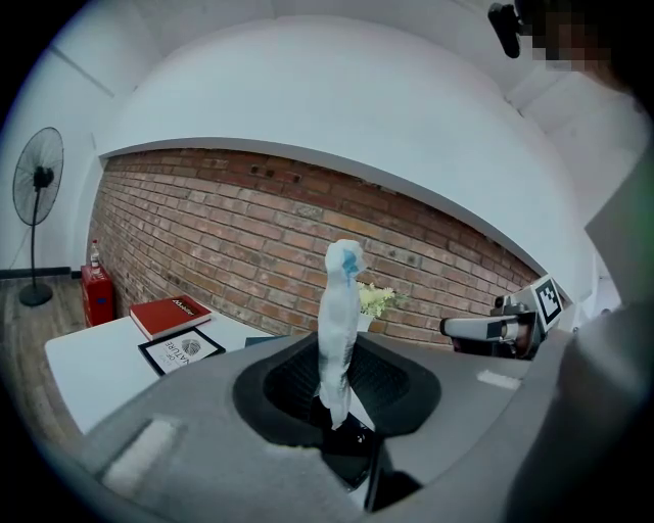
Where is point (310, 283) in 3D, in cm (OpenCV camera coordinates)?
(-7.1, 9.2, 56.9)

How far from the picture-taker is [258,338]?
0.409 meters

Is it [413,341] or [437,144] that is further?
[413,341]

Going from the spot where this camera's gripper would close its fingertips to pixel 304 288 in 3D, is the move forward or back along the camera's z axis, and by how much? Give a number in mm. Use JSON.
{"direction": "forward", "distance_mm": 459}

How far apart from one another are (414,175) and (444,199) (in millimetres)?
142

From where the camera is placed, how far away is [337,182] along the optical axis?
0.567 meters

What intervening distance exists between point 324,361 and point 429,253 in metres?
0.649

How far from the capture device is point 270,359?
0.199ft

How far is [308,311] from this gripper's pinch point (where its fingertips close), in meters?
0.490

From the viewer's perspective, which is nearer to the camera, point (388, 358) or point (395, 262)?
point (388, 358)

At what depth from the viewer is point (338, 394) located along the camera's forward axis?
0.086 m

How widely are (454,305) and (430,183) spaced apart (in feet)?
1.788

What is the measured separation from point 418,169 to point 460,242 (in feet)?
1.322

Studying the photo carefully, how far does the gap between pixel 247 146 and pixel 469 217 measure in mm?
902

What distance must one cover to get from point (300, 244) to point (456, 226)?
0.687m

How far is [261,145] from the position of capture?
1.497ft

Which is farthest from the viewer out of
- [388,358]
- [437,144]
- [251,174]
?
[251,174]

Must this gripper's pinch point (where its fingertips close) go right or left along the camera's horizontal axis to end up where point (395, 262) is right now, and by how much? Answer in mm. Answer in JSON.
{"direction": "right", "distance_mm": 253}

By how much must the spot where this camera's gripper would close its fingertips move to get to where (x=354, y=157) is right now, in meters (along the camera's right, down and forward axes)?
(0.070, -0.369, 0.316)

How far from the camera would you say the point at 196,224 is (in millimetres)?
561

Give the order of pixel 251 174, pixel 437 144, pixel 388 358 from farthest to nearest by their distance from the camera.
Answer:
pixel 251 174 → pixel 437 144 → pixel 388 358

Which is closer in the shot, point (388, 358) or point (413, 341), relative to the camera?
point (388, 358)

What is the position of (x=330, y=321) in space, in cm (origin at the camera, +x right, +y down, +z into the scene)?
(0.1, 3.5, 8.4)

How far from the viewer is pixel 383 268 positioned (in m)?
0.573

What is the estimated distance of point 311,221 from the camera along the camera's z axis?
1.864ft

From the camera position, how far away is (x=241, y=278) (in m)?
0.565

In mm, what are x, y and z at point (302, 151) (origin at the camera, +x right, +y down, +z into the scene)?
(-87, -359, 451)
